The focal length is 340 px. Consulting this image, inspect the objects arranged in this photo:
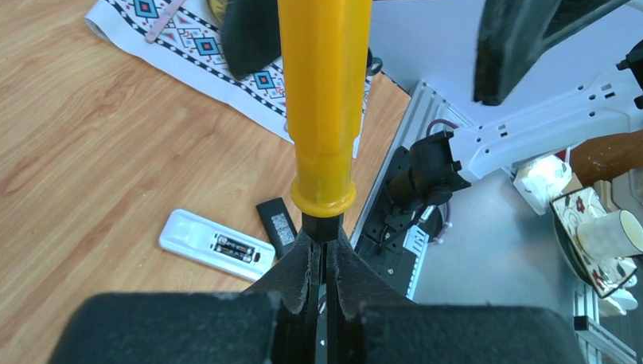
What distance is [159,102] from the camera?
0.458 meters

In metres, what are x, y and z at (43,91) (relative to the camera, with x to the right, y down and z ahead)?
(-0.321, -0.105, 0.398)

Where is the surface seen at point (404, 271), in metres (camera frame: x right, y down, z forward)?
(0.128, 0.137, 0.525)

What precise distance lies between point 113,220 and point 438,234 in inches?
18.90

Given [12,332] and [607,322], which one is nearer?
[12,332]

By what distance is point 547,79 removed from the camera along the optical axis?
2.118ft

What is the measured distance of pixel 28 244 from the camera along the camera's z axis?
337mm

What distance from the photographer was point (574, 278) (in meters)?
0.727

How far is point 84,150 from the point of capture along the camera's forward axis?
394 mm

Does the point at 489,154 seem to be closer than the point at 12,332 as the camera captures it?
No

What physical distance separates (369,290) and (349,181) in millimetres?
31

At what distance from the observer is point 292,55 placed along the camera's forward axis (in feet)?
0.220

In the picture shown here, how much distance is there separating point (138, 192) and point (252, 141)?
0.166 meters

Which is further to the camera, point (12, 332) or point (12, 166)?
point (12, 166)

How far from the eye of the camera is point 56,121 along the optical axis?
391 millimetres

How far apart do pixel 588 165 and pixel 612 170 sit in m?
0.118

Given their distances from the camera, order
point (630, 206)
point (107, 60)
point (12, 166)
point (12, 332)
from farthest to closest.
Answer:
point (630, 206) → point (107, 60) → point (12, 166) → point (12, 332)

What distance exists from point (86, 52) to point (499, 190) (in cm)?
75.9

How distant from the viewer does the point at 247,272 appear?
0.407 meters

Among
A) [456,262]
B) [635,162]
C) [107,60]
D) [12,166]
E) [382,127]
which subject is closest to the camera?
[12,166]

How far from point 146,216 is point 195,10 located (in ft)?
1.112

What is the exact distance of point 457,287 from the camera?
56.5 centimetres

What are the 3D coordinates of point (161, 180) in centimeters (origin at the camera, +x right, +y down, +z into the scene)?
(-19.5, -0.2, 41.9)
